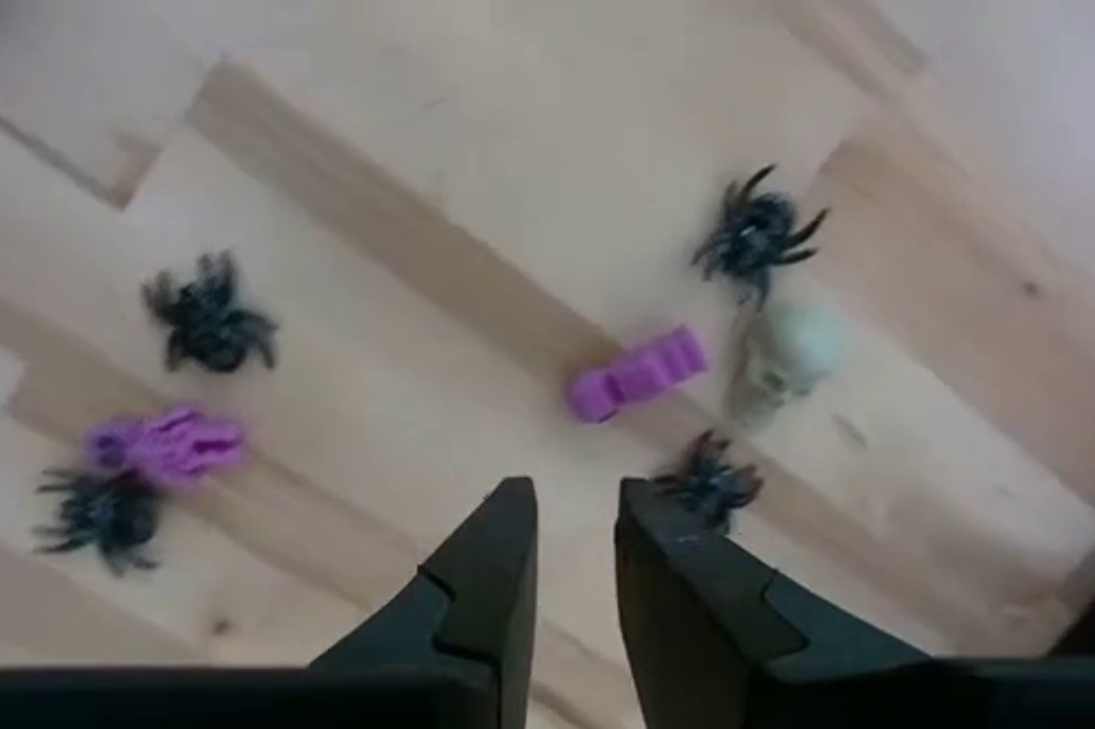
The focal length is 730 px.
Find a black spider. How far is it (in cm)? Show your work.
Position in the image: (754, 244)
Edge pixels: (723, 206), (793, 265)
Apparent span = sqrt((793 - 723)^2 + (265 - 206)^2) = 92 px
Physical span: about 2.3 cm
Depth = focal length * physical span / apparent span = 730 * 2.3 / 92 = 18.2 cm
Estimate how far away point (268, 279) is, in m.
0.172
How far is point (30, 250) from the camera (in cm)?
16.7
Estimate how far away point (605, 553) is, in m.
0.195
